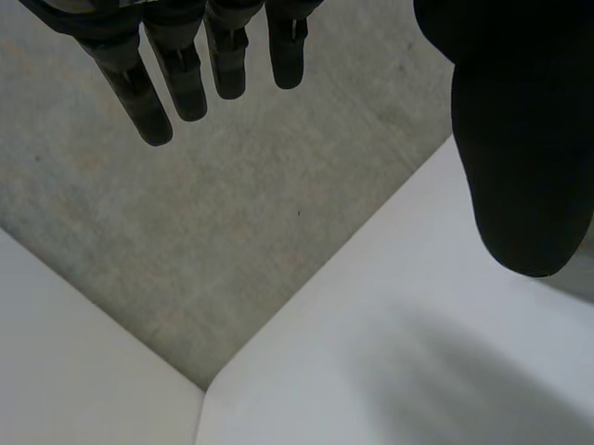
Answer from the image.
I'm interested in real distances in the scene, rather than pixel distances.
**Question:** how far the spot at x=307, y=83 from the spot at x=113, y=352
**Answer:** 538 millimetres

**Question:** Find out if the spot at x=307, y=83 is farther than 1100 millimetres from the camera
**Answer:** No

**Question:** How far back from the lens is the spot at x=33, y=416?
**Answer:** 382 millimetres

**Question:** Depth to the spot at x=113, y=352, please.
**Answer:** 560 millimetres

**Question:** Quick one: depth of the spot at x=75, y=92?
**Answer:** 579 millimetres

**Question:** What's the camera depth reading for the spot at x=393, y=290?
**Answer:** 408 millimetres

